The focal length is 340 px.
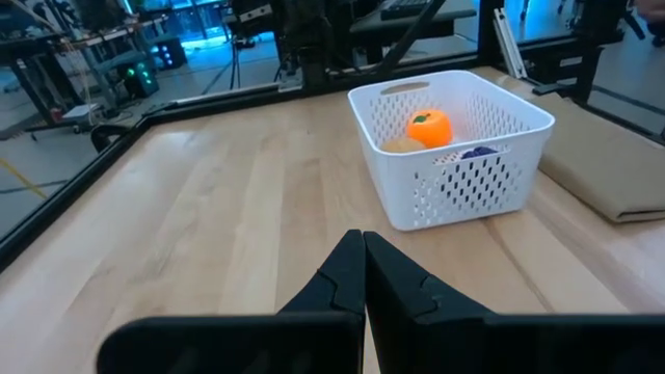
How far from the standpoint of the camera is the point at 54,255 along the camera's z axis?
1.238 ft

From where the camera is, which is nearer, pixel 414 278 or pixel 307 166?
pixel 414 278

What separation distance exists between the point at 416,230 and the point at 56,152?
13.467 feet

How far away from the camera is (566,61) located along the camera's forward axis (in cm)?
71.7

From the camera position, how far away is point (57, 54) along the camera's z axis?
11.306 ft

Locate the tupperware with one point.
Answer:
[453, 145]

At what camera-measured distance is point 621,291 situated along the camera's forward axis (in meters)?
0.23

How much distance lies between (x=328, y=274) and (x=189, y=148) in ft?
1.89

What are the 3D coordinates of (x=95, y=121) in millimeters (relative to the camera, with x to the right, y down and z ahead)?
(-2574, -747, 3569)

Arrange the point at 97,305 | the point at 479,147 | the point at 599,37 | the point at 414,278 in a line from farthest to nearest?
the point at 599,37 → the point at 97,305 → the point at 479,147 → the point at 414,278

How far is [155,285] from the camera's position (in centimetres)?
31.2

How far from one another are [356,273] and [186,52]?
4794mm

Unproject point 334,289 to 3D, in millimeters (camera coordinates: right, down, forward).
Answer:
(0, 20, 68)

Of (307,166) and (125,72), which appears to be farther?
(125,72)

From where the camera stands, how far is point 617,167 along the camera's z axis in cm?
33.8

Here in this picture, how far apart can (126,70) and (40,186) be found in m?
1.70

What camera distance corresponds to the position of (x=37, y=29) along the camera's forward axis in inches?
130.51

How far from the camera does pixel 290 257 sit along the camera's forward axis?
0.32 m
